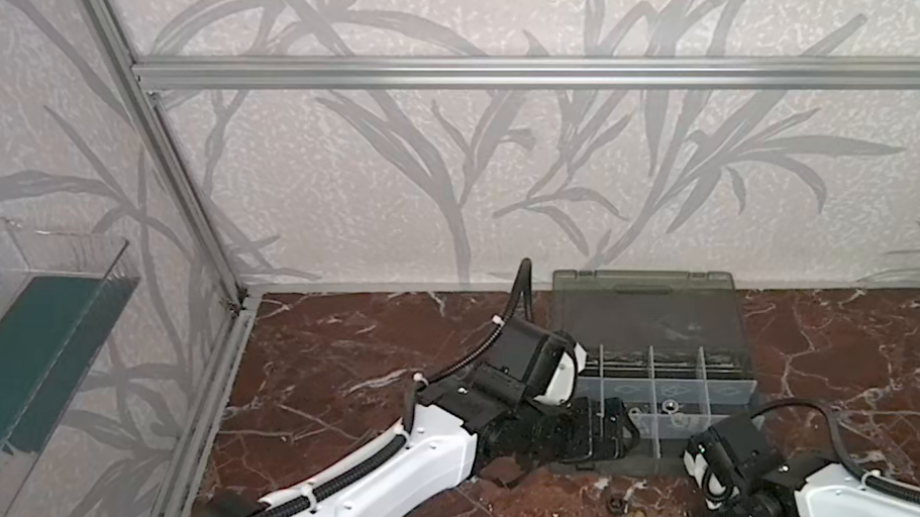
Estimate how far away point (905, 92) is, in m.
1.024
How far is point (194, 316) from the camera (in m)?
1.173
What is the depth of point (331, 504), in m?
0.508
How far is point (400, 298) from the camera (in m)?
1.238
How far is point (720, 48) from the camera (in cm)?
97.3
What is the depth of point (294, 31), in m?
0.945
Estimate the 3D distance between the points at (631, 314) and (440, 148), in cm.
40.9
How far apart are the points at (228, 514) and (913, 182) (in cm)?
106.5
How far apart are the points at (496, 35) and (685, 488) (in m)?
0.645
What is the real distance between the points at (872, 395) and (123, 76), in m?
1.112
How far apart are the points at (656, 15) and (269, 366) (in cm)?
75.1
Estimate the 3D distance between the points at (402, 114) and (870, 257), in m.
0.790
